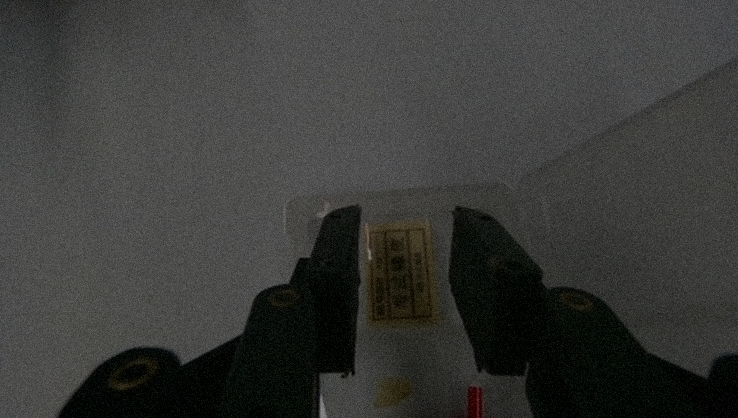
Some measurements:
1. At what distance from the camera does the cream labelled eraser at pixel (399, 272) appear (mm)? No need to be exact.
117
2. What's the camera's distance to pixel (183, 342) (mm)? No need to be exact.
132
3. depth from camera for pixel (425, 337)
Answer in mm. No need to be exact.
124
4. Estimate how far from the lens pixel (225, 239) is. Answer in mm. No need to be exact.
143
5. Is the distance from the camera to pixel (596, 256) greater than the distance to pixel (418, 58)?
no
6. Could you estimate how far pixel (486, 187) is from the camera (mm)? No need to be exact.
139
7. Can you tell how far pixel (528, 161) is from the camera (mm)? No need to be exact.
141
